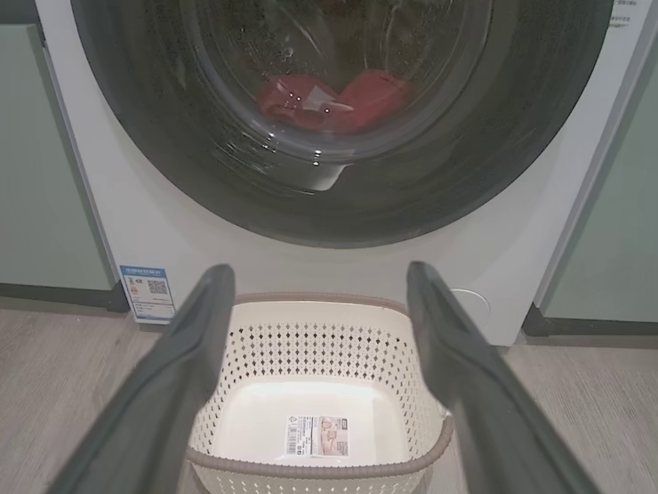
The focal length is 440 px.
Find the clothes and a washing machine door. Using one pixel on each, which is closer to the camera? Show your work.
Clothes: at (334, 101), depth ≈ 58.7 cm
Washing machine door: at (531, 147), depth ≈ 46.4 cm
Depths: 46.4 < 58.7
Closer to the camera: washing machine door
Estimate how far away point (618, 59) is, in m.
0.445
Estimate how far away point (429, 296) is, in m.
0.093
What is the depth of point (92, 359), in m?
0.716
